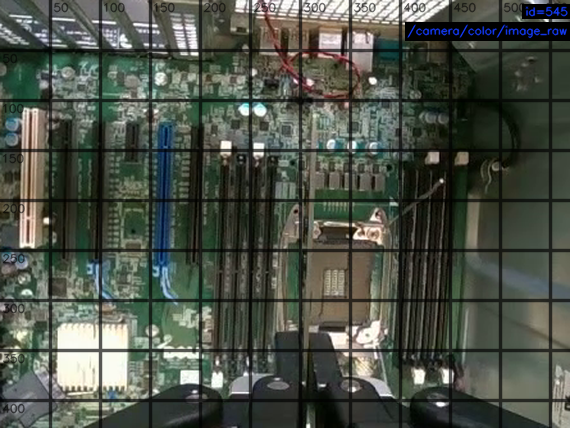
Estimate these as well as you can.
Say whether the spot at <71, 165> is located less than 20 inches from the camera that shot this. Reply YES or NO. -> YES
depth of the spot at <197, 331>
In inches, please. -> The depth is 13.3 inches.
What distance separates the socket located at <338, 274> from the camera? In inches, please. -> Looks like 13.8 inches.
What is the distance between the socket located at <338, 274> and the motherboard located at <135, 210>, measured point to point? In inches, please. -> Estimated: 5.7 inches.
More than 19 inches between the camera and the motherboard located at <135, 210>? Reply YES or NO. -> NO
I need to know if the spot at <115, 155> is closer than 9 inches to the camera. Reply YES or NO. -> NO
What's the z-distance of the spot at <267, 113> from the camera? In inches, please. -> Approximately 13.2 inches.
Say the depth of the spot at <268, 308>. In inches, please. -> Looks like 13.4 inches.
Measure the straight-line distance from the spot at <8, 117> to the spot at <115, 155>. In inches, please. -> It comes to 2.8 inches.
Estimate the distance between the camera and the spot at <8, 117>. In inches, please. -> Depth: 12.3 inches.
